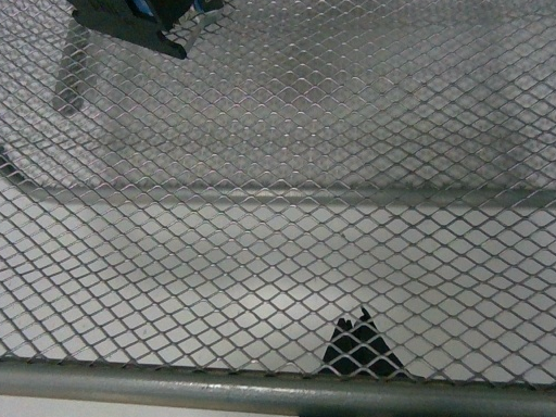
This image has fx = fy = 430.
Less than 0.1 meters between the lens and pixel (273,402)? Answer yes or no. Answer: yes
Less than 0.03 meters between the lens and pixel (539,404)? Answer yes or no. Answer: no
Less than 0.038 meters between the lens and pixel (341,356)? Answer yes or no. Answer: no
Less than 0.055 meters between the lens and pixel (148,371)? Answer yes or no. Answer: no
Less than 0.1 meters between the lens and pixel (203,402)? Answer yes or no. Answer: yes
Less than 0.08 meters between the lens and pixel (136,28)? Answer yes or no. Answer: no
